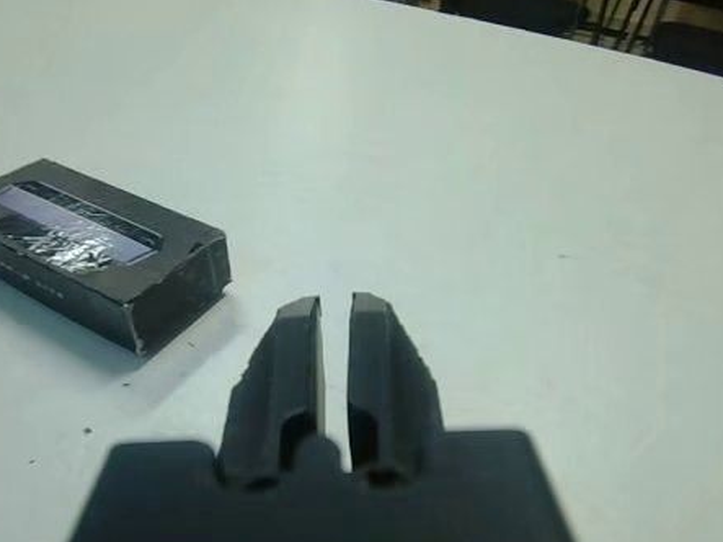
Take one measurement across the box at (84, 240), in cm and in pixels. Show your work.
True size ≈ 5.8 cm
Endpoints: (50, 306), (112, 187)
Size in pixels = √((112 - 50)² + (306 - 187)²) = 134 px
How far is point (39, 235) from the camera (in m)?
0.190
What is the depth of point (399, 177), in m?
0.294
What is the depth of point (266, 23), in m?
0.502
